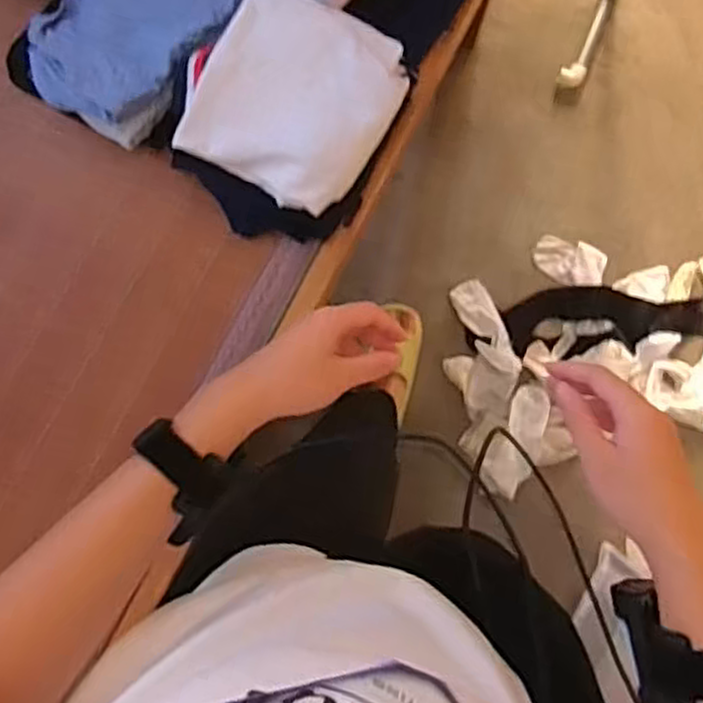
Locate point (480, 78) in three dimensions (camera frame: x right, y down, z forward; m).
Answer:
(0.244, -0.521, 1.297)

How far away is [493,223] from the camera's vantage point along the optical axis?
4.192 ft

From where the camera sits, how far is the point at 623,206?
4.099ft

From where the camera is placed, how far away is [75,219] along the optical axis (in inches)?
36.19

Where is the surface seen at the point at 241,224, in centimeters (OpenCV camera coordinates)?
(-13.7, -16.7, 90.5)

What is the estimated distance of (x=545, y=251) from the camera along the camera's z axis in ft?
4.205

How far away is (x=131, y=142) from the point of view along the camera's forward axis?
34.76 inches

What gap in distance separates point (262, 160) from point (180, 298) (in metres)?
0.216

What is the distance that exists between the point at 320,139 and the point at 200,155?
138mm

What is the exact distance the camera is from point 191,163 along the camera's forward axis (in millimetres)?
895

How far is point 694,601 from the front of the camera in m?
0.404

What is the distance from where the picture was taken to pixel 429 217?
1.270 metres

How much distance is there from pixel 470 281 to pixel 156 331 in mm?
577

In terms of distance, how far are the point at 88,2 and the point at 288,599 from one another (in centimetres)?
76.4

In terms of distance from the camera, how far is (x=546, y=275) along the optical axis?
1285 mm

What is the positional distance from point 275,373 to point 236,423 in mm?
36

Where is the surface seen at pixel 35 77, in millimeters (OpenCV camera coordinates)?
(-387, -340, 856)
